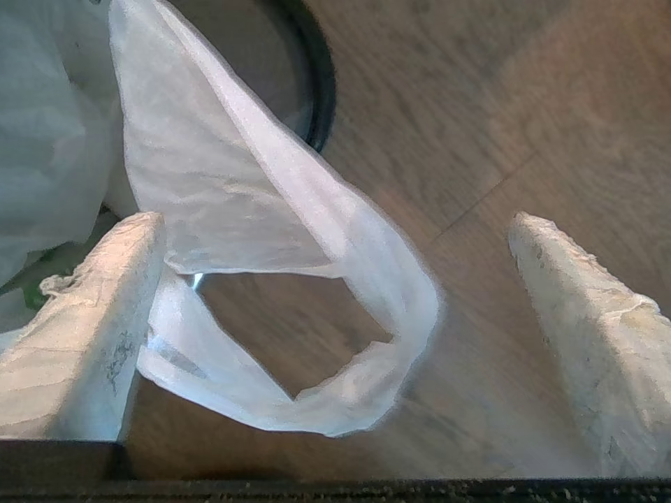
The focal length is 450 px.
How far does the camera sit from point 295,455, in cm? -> About 64.5 centimetres.
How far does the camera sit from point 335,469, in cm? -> About 65.1 centimetres.
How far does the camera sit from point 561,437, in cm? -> About 60.4 centimetres.
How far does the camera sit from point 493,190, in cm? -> About 47.8 centimetres.
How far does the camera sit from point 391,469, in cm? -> About 64.6 centimetres.
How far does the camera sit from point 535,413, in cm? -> About 59.1 centimetres.
